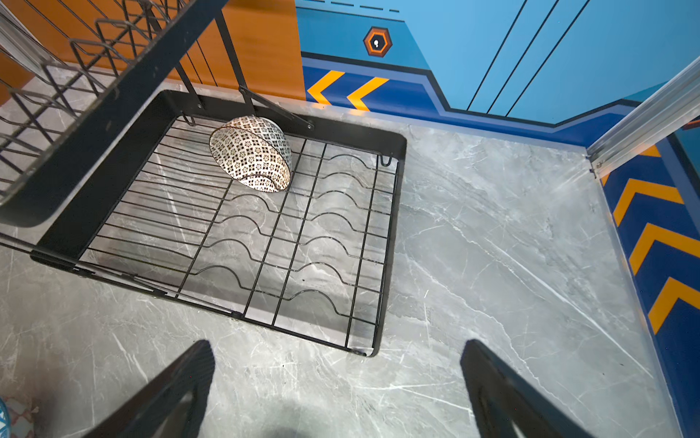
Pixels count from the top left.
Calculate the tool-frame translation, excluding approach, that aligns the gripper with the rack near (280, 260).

90 millimeters left; 122 millimeters down.

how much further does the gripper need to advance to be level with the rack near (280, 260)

Approximately 220 millimeters.

